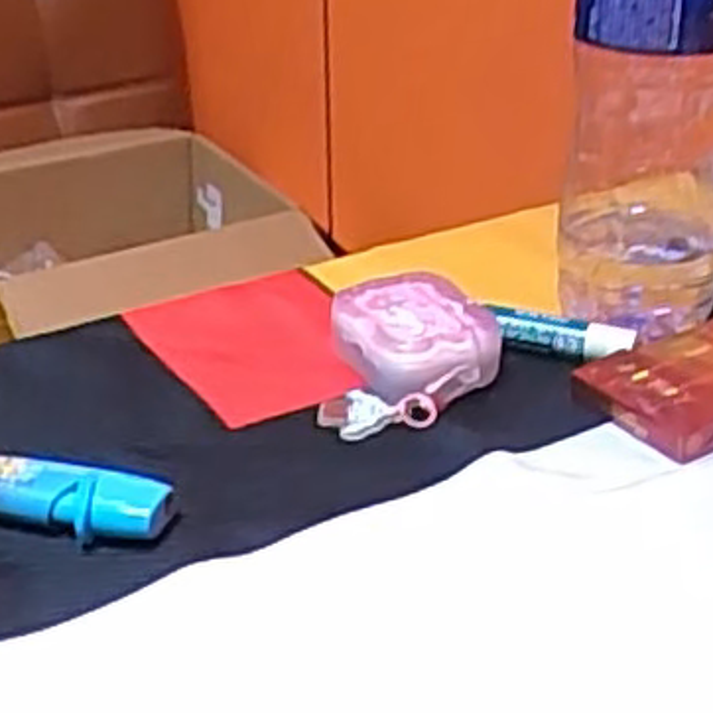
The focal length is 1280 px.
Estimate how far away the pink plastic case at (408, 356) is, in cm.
48.4
